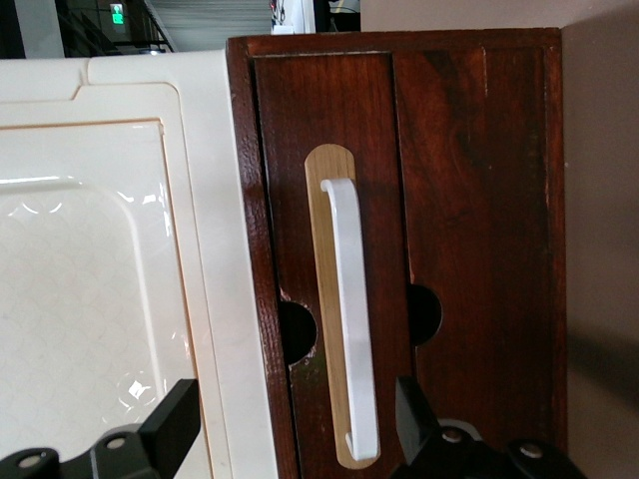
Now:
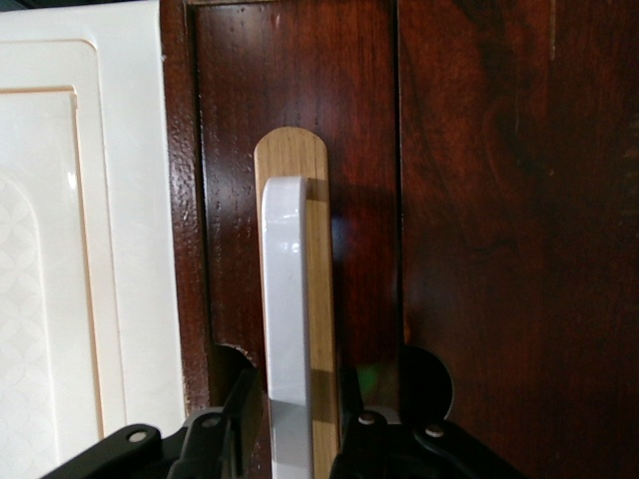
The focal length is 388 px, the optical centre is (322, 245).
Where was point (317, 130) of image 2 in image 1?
[345, 145]
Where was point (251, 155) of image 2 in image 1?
[301, 164]
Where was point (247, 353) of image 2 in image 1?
[306, 305]
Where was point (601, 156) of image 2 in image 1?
[516, 155]
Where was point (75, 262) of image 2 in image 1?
[167, 253]
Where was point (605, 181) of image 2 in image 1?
[519, 170]
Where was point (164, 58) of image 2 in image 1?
[233, 96]
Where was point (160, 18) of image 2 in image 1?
[227, 66]
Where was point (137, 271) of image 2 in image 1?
[218, 254]
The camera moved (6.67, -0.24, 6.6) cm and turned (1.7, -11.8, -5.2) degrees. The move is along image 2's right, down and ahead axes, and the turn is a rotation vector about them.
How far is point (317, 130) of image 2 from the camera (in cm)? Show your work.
Same point in image 1: (345, 145)
Lens distortion: small
With the camera's turn undone = (345, 145) rotated by (-1.7, 11.8, 5.2) degrees = (436, 160)
Disparity in x = 436 - 317 = 119 px
Pixels from centre = 436 - 322 = 114 px
Depth = (focal length · move right - pixels from centre · move ahead) / disparity = (388 · 6.67 - 114 · 6.6) / 119 = (2587.96 - 752.4) / 119 = 1835.56 / 119 = 15.4 cm
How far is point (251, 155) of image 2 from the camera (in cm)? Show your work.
Same point in image 1: (301, 164)
Lens distortion: small
With the camera's turn undone = (301, 164) rotated by (-1.7, 11.8, 5.2) degrees = (388, 177)
Disparity in x = 388 - 251 = 137 px
Pixels from centre = 388 - 322 = 66 px
Depth = (focal length · move right - pixels from centre · move ahead) / disparity = (388 · 6.67 - 66 · 6.6) / 137 = (2587.96 - 435.6) / 137 = 2152.36 / 137 = 15.7 cm
